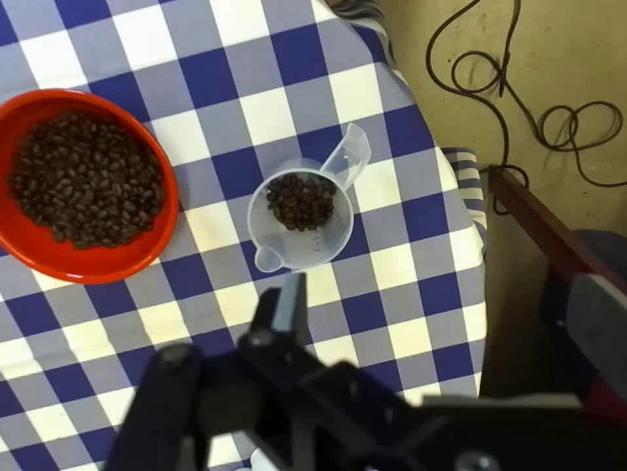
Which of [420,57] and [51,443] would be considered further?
[420,57]

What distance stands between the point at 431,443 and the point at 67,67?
0.447 meters

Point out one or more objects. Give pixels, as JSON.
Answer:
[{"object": "clear jar", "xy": [313, 248]}]

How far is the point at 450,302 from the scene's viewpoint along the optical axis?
48.6 centimetres

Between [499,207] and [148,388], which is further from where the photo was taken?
[499,207]

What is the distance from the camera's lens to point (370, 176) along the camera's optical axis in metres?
0.443

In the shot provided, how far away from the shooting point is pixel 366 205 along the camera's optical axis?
0.452m

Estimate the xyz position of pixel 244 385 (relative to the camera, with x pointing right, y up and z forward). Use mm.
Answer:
(-16, -35, 113)

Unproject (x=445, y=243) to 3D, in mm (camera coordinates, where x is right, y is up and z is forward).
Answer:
(130, -8, 464)

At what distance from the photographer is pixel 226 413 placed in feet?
0.378

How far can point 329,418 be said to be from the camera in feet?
0.287

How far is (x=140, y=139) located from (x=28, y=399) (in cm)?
32.2

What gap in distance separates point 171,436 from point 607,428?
0.078 metres

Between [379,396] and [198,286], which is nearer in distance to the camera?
[379,396]

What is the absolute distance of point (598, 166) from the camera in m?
1.250

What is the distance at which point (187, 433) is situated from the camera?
8.9 cm

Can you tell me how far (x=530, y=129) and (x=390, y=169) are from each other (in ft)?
3.119

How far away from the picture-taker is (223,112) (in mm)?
430
